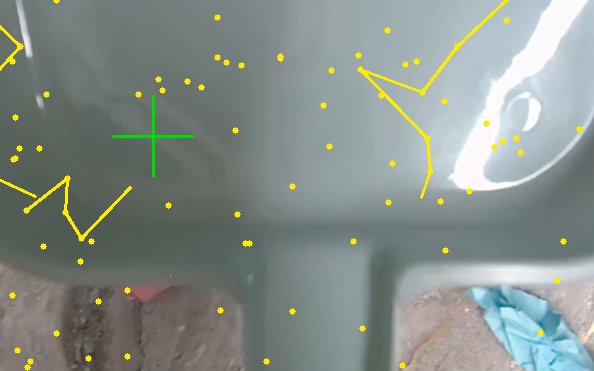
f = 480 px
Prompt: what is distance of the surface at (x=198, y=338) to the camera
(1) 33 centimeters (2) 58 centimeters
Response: (1)

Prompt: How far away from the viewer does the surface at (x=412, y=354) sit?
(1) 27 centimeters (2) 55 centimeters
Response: (1)

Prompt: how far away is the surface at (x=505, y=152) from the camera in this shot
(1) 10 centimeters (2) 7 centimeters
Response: (2)

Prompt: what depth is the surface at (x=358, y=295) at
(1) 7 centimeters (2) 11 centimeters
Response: (1)

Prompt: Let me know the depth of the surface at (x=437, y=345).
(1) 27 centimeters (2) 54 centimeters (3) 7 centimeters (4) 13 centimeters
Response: (1)

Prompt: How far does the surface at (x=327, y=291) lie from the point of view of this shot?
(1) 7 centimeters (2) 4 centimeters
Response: (1)

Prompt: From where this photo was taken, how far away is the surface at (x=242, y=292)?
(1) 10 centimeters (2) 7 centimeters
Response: (2)

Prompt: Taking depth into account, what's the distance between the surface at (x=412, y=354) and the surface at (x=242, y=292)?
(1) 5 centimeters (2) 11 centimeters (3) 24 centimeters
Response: (3)

